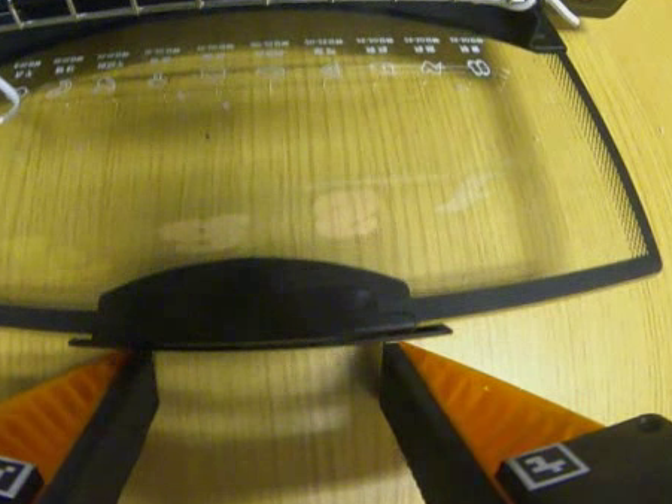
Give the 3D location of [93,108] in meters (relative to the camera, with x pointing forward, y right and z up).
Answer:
(0.182, -0.104, 0.068)

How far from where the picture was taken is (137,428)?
5.07 inches

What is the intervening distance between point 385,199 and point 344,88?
2.33 inches

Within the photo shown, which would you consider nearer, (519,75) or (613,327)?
(613,327)

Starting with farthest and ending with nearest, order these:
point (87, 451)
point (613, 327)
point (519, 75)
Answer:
point (519, 75) → point (613, 327) → point (87, 451)

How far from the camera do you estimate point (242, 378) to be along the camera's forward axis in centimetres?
16.6

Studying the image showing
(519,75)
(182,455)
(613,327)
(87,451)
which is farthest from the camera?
(519,75)

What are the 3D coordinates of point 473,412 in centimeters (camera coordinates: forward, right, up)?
(11.5, 3.5, -4.8)

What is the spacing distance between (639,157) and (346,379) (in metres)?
0.181

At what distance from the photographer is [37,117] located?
6.99 inches

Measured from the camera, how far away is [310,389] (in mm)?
167

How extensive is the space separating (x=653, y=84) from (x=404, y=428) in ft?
0.795

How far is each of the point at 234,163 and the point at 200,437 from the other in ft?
0.393

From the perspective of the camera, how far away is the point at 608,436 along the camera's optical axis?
84 mm

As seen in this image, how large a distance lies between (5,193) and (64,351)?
0.262 ft

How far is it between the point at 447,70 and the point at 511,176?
0.064m

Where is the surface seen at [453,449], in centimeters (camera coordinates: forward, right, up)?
(10.0, 2.7, -5.2)

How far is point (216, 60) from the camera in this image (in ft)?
0.638

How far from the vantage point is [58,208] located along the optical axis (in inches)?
6.70

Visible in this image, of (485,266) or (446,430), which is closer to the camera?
(446,430)

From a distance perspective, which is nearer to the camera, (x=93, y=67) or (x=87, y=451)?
(x=87, y=451)

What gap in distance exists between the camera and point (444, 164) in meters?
0.193

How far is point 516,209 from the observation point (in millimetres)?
192
